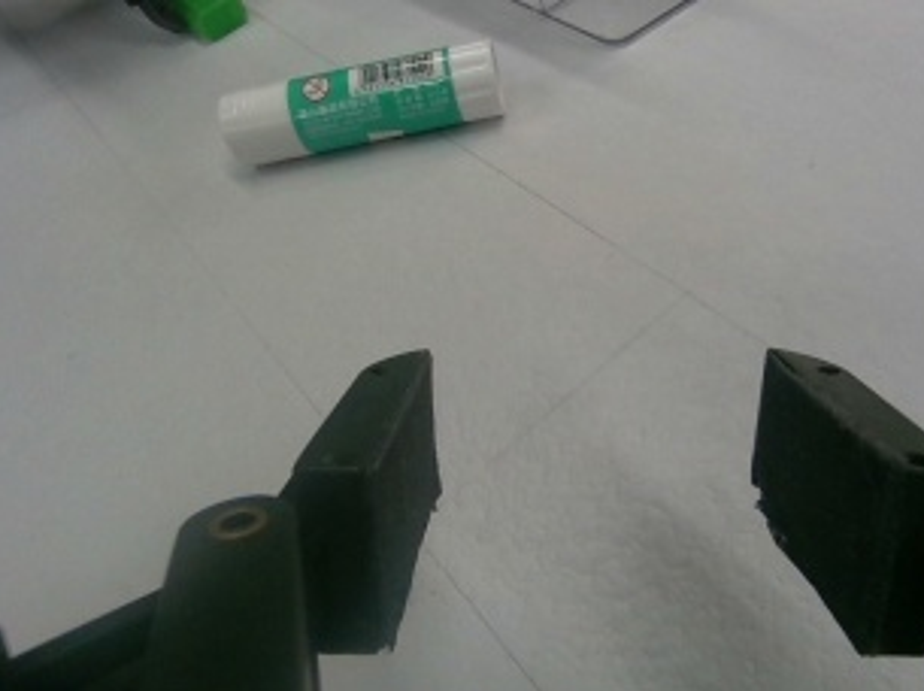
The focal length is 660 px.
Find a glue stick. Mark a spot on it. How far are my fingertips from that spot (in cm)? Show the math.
Where the fingertips would meet: at (590, 401), depth ~ 11.2 cm
Glue stick: at (419, 92), depth ~ 21.8 cm
Forward = object depth - fingertip depth = 21.8 - 11.2 = 10.6 cm
Right of the fingertips ~ -4.8 cm
Down from the fingertips ~ -9.6 cm
Straight-line distance = sqrt(forward**2 + right**2 + down**2) = sqrt(10.6**2 + (-4.8)**2 + (-9.6)**2) = 15.1 cm
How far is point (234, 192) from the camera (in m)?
0.237
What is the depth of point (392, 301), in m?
0.194
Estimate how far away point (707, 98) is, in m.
0.221
